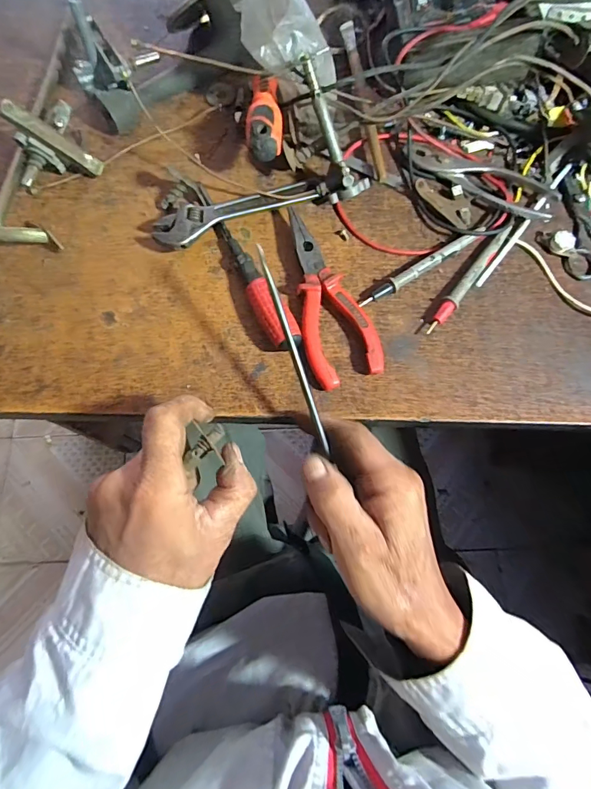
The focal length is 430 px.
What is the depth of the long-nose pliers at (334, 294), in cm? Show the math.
Opposite edges: (290, 208), (381, 373)
Real size across the line of sight: about 14.6 cm
Apparent size = sqrt((381 - 290)^2 + (373 - 208)^2) = 188 px
Distance from the camera = focal length * real size / apparent size = 430 * 14.6 / 188 = 33.4 cm
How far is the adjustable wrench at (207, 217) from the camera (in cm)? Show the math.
Opposite edges: (156, 243), (322, 184)
Real size across the line of sight: about 14.3 cm
Apparent size = sqrt((322 - 156)^2 + (243 - 184)^2) = 176 px
Distance from the camera = focal length * real size / apparent size = 430 * 14.3 / 176 = 34.9 cm
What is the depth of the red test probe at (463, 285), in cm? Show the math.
Opposite edges: (511, 222), (427, 335)
Real size across the line of sight: about 11.2 cm
Apparent size = sqrt((511 - 427)^2 + (335 - 222)^2) = 141 px
Distance from the camera = focal length * real size / apparent size = 430 * 11.2 / 141 = 34.2 cm
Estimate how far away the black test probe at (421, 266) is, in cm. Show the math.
Opposite edges: (360, 305), (473, 234)
Real size across the line of sight: about 10.6 cm
Apparent size = sqrt((473 - 360)^2 + (305 - 234)^2) = 133 px
Distance from the camera = focal length * real size / apparent size = 430 * 10.6 / 133 = 34.3 cm
